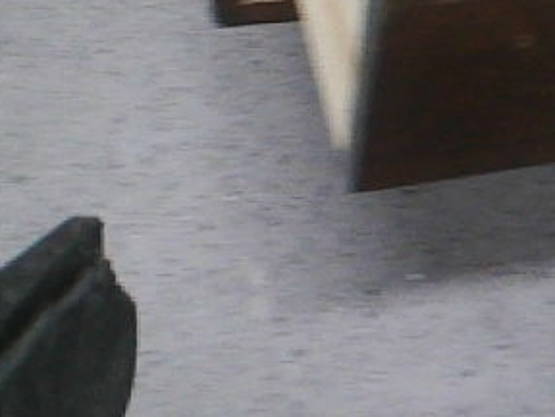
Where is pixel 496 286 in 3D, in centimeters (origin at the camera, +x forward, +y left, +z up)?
(31.9, -7.3, -2.6)

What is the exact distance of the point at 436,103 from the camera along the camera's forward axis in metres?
0.180

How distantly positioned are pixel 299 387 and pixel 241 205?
0.065 m

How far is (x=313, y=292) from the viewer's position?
1.041ft

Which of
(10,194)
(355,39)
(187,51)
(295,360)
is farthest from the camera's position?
(187,51)

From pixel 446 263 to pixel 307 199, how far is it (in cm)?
5.3

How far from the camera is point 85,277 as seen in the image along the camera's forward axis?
10.4cm

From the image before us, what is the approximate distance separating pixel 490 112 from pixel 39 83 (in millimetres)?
214

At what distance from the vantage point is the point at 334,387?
0.303m

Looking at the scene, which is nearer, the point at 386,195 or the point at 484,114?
the point at 484,114

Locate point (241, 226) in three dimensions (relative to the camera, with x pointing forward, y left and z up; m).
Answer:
(0.328, 0.012, -0.006)

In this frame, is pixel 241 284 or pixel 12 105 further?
pixel 12 105

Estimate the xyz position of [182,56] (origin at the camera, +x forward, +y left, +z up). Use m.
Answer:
(0.363, 0.037, 0.058)

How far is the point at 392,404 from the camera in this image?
0.301 metres

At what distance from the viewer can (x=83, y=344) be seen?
0.340ft

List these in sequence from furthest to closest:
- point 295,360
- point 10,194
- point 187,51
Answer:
point 187,51 → point 10,194 → point 295,360

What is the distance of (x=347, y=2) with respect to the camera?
176mm

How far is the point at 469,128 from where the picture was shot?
192mm

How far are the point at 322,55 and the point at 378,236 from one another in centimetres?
12.4

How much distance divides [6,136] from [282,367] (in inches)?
5.05

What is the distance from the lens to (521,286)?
31.9 centimetres

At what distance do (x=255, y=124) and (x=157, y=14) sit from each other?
0.065m

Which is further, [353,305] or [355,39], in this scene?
[353,305]
